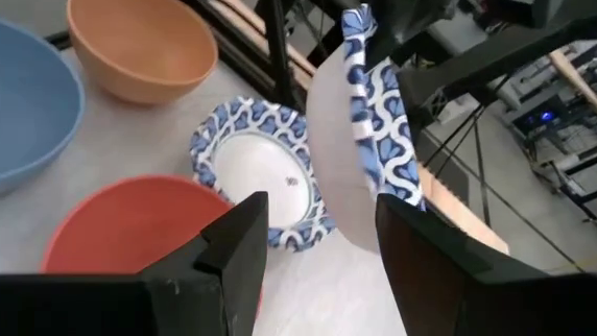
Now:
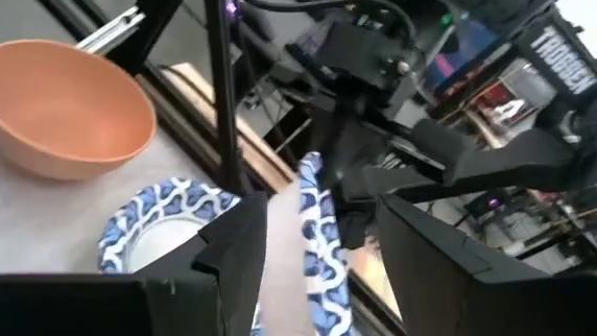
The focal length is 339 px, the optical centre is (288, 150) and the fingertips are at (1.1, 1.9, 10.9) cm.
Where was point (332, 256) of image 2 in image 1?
[399, 133]
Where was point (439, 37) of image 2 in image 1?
out of view
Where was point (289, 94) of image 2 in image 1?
[327, 10]
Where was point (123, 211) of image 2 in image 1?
[204, 126]
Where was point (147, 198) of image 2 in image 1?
[221, 115]
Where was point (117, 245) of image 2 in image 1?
[205, 152]
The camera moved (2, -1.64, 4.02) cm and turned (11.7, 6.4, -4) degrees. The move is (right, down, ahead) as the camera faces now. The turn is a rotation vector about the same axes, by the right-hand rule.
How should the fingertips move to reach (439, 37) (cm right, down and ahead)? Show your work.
Match in image 1: out of view, so can't triangulate
Estimated depth ~ 29.7 cm
Right of the camera ~ 13.4 cm
Down from the camera ~ -10.1 cm
From the fingertips = (right, down, depth) - fingertips = (13.4, -10.1, 29.7) - (1.1, 1.9, 10.9) = (12.3, -12.0, 18.8) cm
If I closed now, would that point be between the fingertips? no
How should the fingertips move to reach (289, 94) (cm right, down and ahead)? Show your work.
Match in image 1: (327, 10)
Lens distortion: small
With the camera's turn undone = (327, 10) rotated by (-11.7, -6.4, 4) degrees = (294, 88)
Parallax in y = 88 - 94 = -6 px, too small to triangulate
Estimated depth ~ 34.2 cm
Right of the camera = (x - centre x) * depth / focal length = (289 - 288) * 34.2 / 339 = 0.1 cm
Down from the camera = (y - centre y) * depth / focal length = (94 - 150) * 34.2 / 339 = -5.6 cm
From the fingertips = (right, down, depth) - fingertips = (0.1, -5.6, 34.2) - (1.1, 1.9, 10.9) = (-1.0, -7.5, 23.3) cm
If I closed now, would that point be between the fingertips? no
